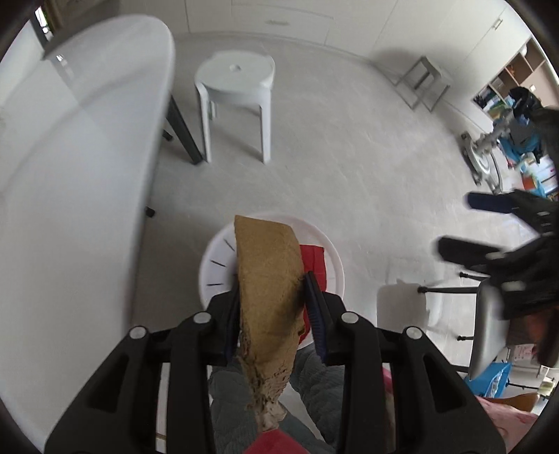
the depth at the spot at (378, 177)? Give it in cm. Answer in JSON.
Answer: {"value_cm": 103.9}
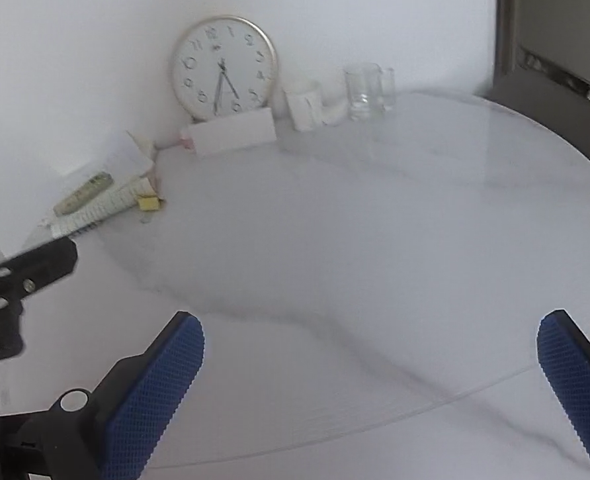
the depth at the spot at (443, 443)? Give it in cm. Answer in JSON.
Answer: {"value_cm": 37.8}
